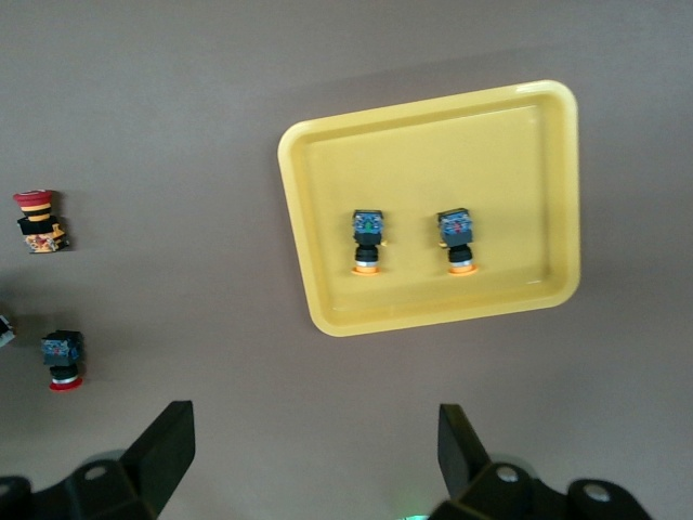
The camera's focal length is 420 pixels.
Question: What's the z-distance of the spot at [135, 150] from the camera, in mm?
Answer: 511

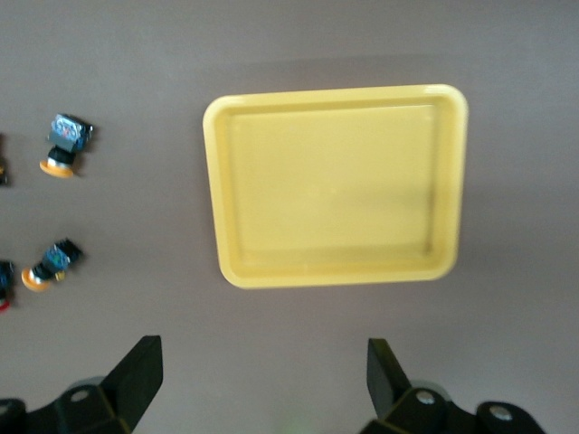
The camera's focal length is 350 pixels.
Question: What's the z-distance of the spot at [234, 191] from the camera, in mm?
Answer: 497

